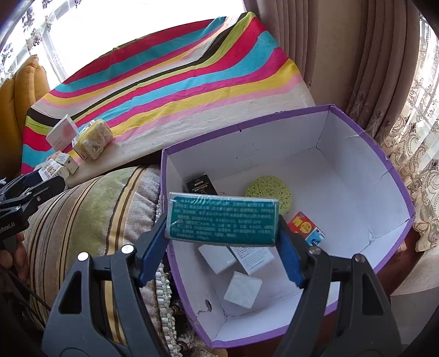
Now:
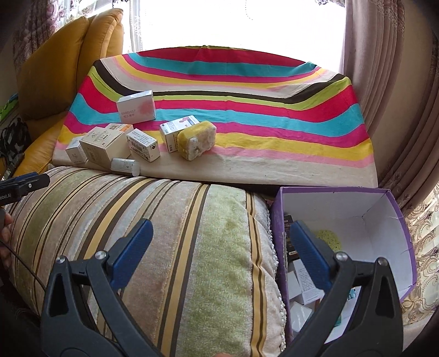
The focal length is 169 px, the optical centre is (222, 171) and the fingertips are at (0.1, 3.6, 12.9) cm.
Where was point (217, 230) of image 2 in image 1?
[86, 212]
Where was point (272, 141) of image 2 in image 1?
[167, 107]
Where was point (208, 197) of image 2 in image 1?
[93, 187]
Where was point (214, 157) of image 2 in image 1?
[113, 147]
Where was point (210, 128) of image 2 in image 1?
[97, 125]
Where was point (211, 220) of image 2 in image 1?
[85, 205]
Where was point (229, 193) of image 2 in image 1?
[115, 175]
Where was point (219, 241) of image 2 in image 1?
[85, 220]
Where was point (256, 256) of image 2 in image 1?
[116, 229]
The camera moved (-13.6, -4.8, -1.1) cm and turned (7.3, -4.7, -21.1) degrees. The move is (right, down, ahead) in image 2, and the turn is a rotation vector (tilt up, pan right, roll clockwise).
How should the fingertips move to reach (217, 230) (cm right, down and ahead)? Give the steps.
Same point in image 1: (86, 212)
Lens distortion: too large to triangulate
Estimated depth ~ 15.1 cm
Right of the camera ~ -0.5 cm
Down from the camera ~ 5.6 cm
Offset = (right, down, depth) - fingertips = (-0.5, 5.6, 15.1) - (0.1, 3.6, 12.9) = (-0.6, 2.0, 2.2) cm
If I closed now, would that point be between the fingertips? no
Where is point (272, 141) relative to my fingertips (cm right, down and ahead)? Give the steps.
Same point in image 1: (167, 107)
Lens distortion: too large to triangulate
Estimated depth ~ 32.4 cm
Right of the camera ~ 10.1 cm
Down from the camera ~ -5.9 cm
Offset = (right, down, depth) - fingertips = (10.1, -5.9, 32.4) - (0.1, 3.6, 12.9) = (10.0, -9.5, 19.5) cm
If I closed now, would that point be between the fingertips? no
